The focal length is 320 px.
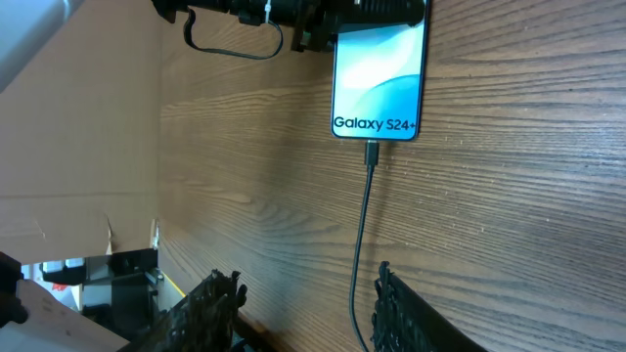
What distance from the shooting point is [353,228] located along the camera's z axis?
340 millimetres

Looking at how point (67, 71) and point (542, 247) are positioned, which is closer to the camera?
point (542, 247)

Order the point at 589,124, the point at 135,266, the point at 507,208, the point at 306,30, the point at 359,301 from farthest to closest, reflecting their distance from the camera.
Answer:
1. the point at 135,266
2. the point at 359,301
3. the point at 306,30
4. the point at 507,208
5. the point at 589,124

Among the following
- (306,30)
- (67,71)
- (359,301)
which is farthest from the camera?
(67,71)

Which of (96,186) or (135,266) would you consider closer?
(96,186)

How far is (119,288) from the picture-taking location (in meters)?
3.341

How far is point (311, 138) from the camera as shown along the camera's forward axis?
1.270 ft

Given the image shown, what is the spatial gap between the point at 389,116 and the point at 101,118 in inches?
28.81

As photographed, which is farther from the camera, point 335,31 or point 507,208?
point 335,31

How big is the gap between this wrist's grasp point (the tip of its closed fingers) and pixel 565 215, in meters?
0.201

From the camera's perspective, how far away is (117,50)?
2.471 feet

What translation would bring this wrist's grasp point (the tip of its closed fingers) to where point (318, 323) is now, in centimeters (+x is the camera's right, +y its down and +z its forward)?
(1.0, 14.6, 28.9)

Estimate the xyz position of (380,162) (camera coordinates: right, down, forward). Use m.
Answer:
(0.069, -0.012, 0.313)

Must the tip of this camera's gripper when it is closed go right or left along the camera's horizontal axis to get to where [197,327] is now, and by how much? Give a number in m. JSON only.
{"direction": "left", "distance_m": 0.022}

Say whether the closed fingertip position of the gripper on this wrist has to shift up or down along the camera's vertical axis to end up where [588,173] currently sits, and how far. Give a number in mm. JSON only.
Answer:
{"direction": "up", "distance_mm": 35}

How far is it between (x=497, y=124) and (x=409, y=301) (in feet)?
0.689

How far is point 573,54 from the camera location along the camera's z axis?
201 millimetres

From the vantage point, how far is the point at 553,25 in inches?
8.22

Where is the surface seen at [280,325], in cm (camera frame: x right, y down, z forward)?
(-4.2, 21.1, 44.3)

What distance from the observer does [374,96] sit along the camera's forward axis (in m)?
0.287

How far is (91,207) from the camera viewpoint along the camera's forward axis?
747mm

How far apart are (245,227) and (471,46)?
393 mm

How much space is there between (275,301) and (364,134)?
28.5 centimetres

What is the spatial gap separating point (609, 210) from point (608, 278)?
41 mm

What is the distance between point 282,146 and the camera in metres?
0.432

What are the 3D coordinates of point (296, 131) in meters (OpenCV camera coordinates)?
(-0.017, -0.055, 0.408)

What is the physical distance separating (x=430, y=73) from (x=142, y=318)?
4.098 m
